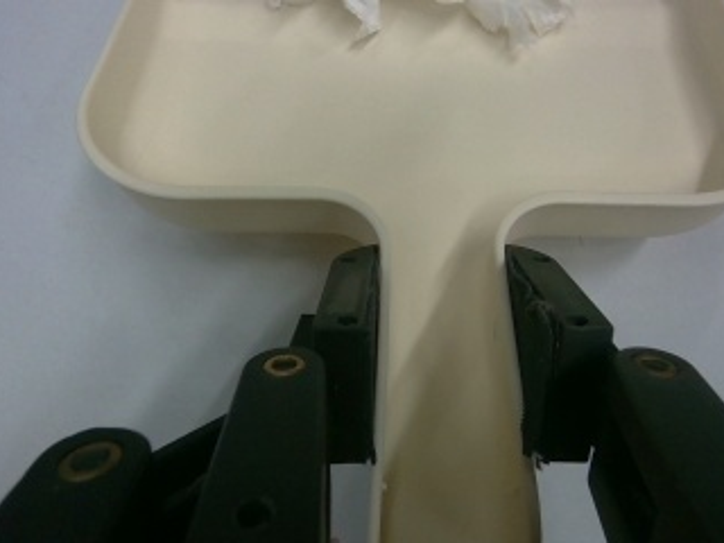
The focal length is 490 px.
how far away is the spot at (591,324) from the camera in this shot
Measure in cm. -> It's roughly 7.0 cm from the lens.
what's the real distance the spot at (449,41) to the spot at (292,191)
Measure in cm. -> Looks like 9.0 cm.
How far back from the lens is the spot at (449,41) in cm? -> The depth is 15.2 cm.
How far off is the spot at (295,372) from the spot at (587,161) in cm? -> ~10.4 cm
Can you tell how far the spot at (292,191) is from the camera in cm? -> It's about 9.4 cm away.
